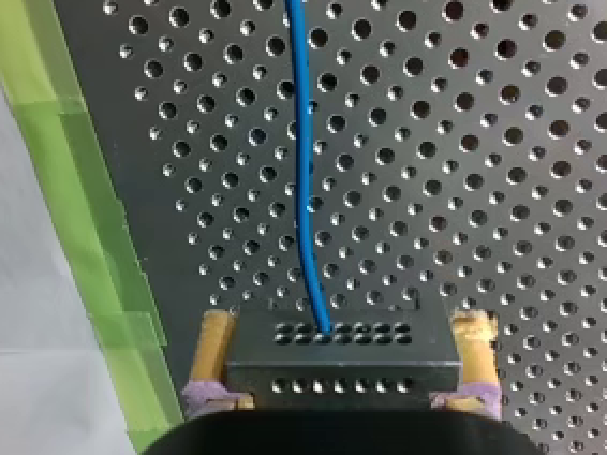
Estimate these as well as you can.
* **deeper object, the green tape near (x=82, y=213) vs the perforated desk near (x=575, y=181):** The green tape.
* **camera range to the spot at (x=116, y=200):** 34.9 cm.
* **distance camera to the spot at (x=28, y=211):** 36.4 cm.
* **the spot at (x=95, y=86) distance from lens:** 32.0 cm.
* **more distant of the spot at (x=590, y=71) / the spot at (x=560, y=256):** The spot at (x=560, y=256).
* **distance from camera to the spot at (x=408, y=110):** 30.0 cm.
